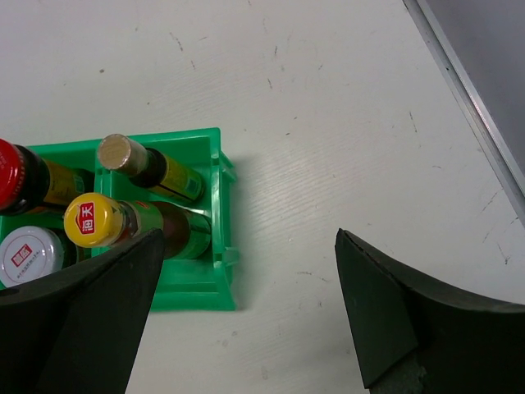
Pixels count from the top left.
Say whether the arm needs to shift left or right to align with the green tray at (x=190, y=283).
=> left
How far is the fingertip position from the red-lidded jar at (x=37, y=185)?
=> about 24.2 cm
How far to go forward till I'm level with the green tray?
=> about 7.7 cm
